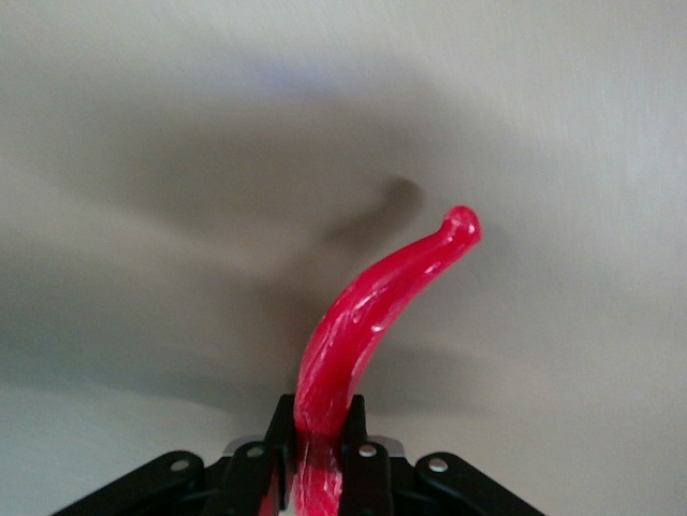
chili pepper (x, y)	[370, 323]
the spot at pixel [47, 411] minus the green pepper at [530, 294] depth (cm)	Not visible.
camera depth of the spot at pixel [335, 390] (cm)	13.1
